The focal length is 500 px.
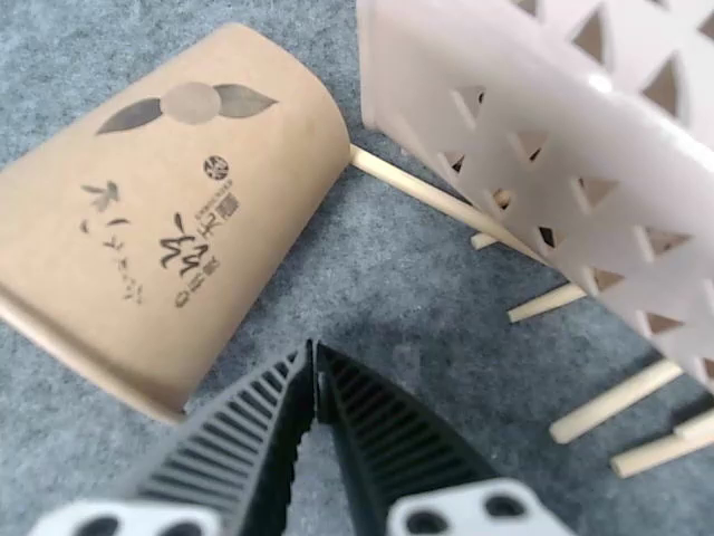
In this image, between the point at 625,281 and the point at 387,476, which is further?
the point at 625,281

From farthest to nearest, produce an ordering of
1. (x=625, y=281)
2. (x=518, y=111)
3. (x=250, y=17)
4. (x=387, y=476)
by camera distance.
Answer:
(x=250, y=17) → (x=625, y=281) → (x=518, y=111) → (x=387, y=476)

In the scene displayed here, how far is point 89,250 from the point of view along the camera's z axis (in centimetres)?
9.7

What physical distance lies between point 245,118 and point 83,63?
0.112 metres

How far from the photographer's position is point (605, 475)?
14.0 cm

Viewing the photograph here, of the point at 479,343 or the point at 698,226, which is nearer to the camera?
the point at 698,226

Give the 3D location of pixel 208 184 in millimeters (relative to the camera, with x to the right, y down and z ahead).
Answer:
(-33, -18, 112)

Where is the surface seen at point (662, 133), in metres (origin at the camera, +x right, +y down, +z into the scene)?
(0.052, -0.022, 0.086)

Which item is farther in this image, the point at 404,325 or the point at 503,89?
the point at 404,325

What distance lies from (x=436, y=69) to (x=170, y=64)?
65mm

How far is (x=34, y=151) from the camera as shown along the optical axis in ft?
0.356

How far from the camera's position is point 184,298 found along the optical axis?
108 millimetres

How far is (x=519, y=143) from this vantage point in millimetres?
111

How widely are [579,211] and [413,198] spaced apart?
2.44 inches

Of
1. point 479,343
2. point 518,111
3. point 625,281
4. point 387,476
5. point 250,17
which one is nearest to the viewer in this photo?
point 387,476

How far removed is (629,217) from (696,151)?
2.1 cm

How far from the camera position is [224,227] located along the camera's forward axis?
114 mm

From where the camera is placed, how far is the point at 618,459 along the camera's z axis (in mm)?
139

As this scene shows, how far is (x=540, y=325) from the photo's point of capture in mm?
153

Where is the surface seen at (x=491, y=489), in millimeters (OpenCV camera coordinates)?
(20, 32, 73)

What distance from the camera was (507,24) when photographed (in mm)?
92

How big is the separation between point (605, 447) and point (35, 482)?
0.164 m

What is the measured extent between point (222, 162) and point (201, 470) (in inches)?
2.57
